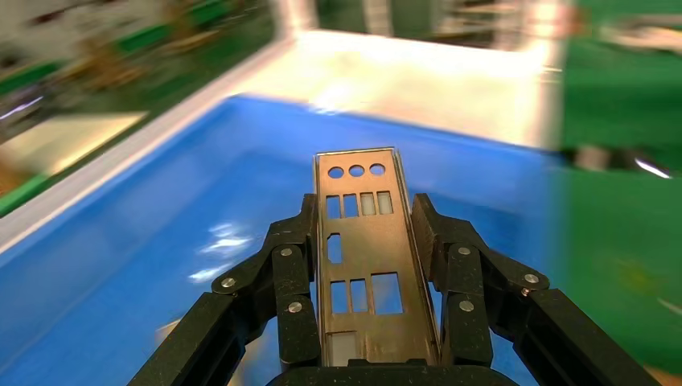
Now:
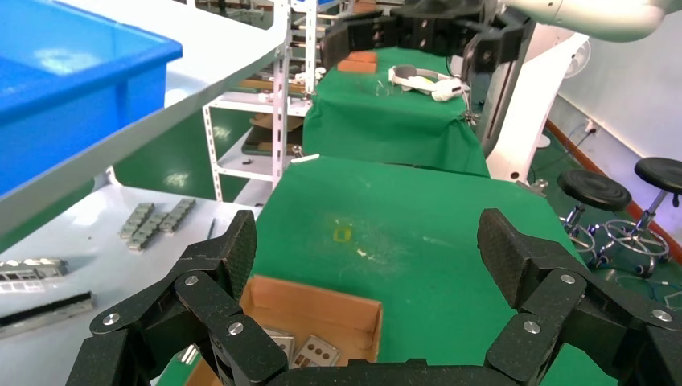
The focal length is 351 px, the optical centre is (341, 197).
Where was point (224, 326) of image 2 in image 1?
on the gripper
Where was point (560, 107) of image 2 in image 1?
out of view
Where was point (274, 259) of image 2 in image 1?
hidden
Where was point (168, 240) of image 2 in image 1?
hidden
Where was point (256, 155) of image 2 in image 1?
hidden
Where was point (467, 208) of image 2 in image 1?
out of view
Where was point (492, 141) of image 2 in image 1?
out of view
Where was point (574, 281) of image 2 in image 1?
on the gripper
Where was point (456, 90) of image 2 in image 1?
out of view
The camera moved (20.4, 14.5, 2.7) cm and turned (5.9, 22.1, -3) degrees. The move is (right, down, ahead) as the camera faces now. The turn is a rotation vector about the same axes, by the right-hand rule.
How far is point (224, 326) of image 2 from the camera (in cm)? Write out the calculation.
Match in image 1: it moves with the camera, so can't triangulate
Estimated depth ≈ 8.7 cm
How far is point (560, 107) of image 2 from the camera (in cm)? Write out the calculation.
Match in image 1: out of view, so can't triangulate
Estimated depth ≈ 375.6 cm
